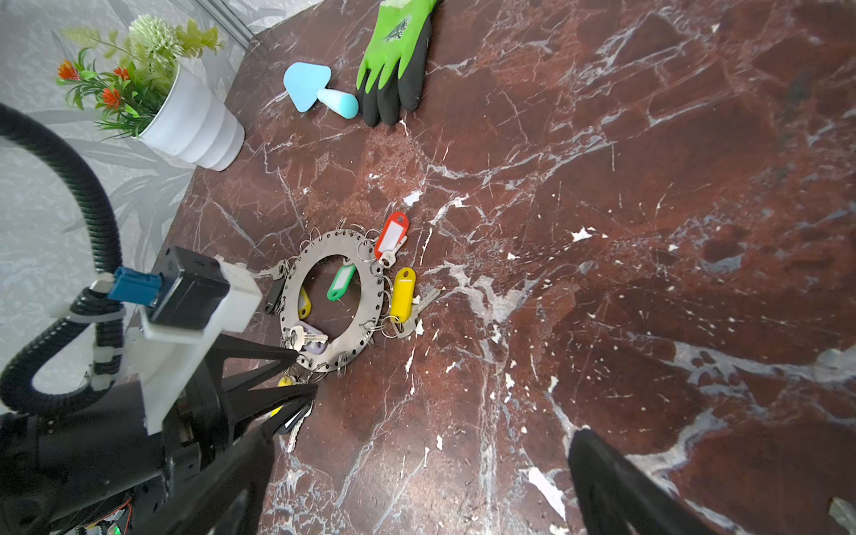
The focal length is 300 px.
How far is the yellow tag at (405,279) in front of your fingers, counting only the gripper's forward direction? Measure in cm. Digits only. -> 18.0
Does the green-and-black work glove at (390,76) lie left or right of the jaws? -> left
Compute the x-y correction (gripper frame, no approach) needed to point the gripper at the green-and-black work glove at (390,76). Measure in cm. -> 2.5 to the left, 11.6 up
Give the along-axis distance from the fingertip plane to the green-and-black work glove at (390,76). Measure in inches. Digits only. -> 13.1
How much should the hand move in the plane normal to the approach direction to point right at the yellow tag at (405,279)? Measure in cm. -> 0.7 to the left, 4.4 down
